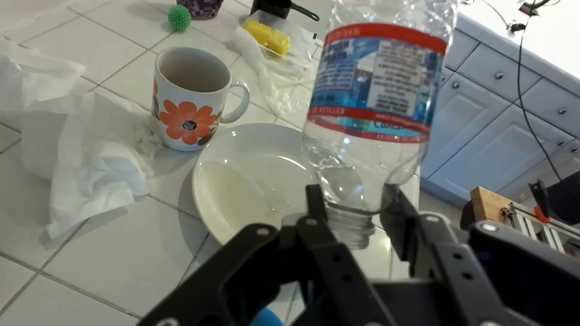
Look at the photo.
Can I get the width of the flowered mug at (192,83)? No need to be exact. 12 cm.
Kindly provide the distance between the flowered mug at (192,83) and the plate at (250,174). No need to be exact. 13 cm.
